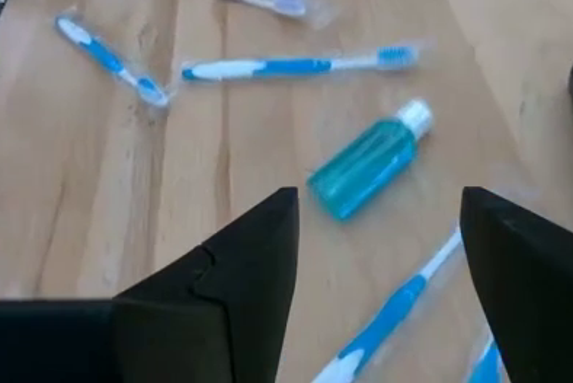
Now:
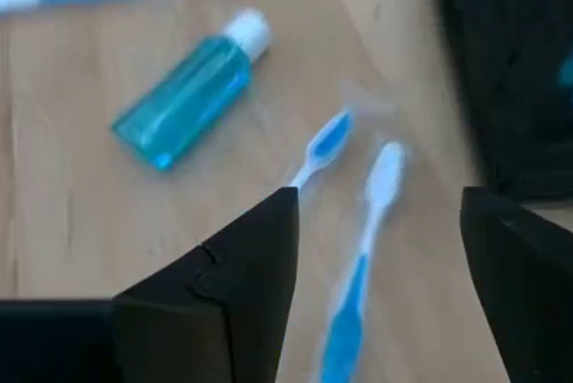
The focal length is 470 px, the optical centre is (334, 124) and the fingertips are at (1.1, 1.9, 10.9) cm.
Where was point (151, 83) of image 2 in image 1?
[336, 149]
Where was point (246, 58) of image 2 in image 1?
[412, 138]
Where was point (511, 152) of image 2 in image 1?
out of view
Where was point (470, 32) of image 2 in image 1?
out of view
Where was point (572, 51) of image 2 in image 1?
out of view
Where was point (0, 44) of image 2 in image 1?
[223, 105]
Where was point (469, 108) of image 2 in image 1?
out of view
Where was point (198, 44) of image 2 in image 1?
[373, 121]
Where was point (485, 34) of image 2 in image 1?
out of view
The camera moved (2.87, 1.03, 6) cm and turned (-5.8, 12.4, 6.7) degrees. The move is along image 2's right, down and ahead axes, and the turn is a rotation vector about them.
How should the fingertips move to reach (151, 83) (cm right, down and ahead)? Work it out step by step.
Same point in image 1: (336, 149)
Lens distortion: small
With the camera's turn undone = (336, 149) rotated by (5.8, -12.4, -6.7) degrees = (233, 107)
Parallax in x = 233 - 151 = 82 px
Pixels from centre = 233 - 334 = -101 px
Depth = (focal length · move right - pixels from centre · move ahead) / parallax = (470 · 2.87 - (-101) · 6) / 82 = (1348.9 - (-606)) / 82 = 1954.9 / 82 = 23.8 cm
Right of the camera = (x - centre x) · depth / focal length = (151 - 334) · 23.8 / 470 = -9.3 cm
Down from the camera = (y - centre y) · depth / focal length = (83 - 124) · 23.8 / 470 = -2.1 cm
From the fingertips = (right, down, depth) - fingertips = (-9.3, -2.1, 23.8) - (1.1, 1.9, 10.9) = (-10.4, -4.0, 12.9) cm
Between the fingers? no
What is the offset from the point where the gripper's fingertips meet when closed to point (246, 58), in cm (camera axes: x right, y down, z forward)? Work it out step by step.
Same point in image 1: (412, 138)
Lens distortion: small
With the camera's turn undone = (412, 138) rotated by (5.8, -12.4, -6.7) degrees = (308, 87)
Parallax in x = 308 - 246 = 62 px
Pixels from centre = 308 - 334 = -26 px
Depth = (focal length · move right - pixels from centre · move ahead) / parallax = (470 · 2.87 - (-26) · 6) / 62 = (1348.9 - (-156)) / 62 = 1504.9 / 62 = 24.3 cm
Right of the camera = (x - centre x) · depth / focal length = (246 - 334) · 24.3 / 470 = -4.5 cm
Down from the camera = (y - centre y) · depth / focal length = (58 - 124) · 24.3 / 470 = -3.4 cm
From the fingertips = (right, down, depth) - fingertips = (-4.5, -3.4, 24.3) - (1.1, 1.9, 10.9) = (-5.6, -5.3, 13.4) cm
Between the fingers? no
